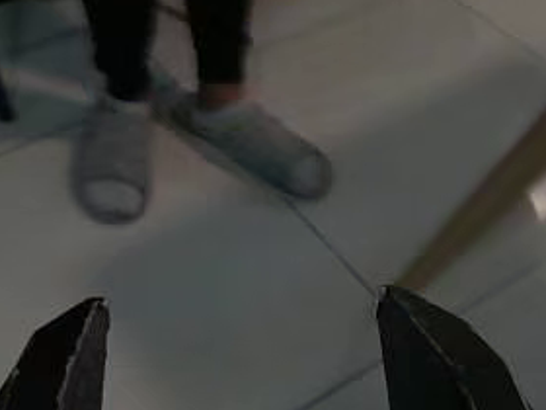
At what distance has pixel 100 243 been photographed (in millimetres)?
1031

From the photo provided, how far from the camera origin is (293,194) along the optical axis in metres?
1.110

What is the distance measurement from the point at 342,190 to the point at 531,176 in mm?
349

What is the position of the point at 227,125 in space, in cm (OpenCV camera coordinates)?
(-6.7, -11.0, 111.5)

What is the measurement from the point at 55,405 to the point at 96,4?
3.097 ft

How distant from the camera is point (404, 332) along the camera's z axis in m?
0.097

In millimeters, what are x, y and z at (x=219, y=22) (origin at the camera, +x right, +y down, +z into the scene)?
(-71, -235, 1027)

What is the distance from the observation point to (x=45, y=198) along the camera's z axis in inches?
42.11

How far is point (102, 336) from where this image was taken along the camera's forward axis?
0.340 ft

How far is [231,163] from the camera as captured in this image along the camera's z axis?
1143mm

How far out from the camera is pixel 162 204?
1084 mm

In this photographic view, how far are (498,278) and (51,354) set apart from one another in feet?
3.411

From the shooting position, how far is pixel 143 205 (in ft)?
3.507

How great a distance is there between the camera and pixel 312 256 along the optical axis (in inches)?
41.53

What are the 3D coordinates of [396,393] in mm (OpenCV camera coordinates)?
(15, 24, 102)
